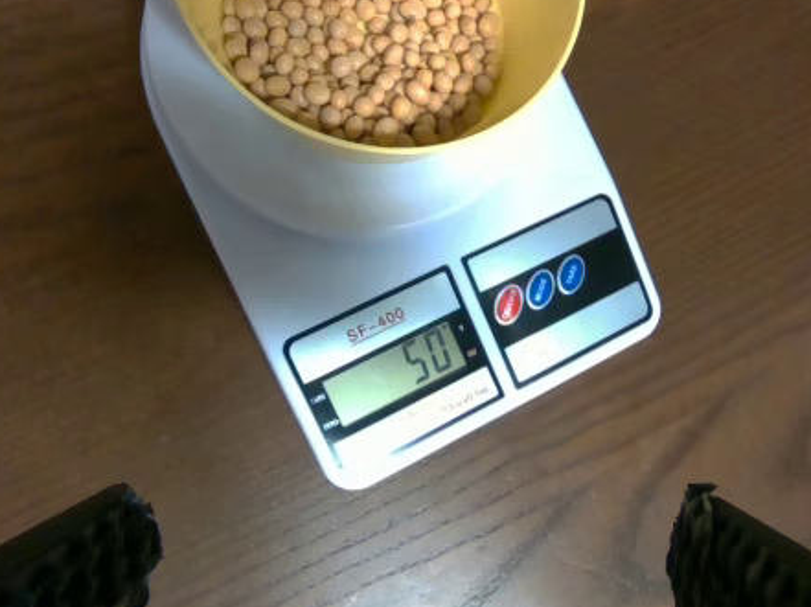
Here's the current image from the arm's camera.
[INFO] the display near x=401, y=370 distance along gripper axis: 121 millimetres
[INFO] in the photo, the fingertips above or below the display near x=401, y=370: below
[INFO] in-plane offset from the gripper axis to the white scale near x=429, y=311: 3 millimetres right and 24 millimetres down
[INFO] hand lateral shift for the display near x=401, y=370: 7 millimetres left
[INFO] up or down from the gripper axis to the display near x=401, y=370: down
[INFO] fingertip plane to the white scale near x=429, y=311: 132 millimetres
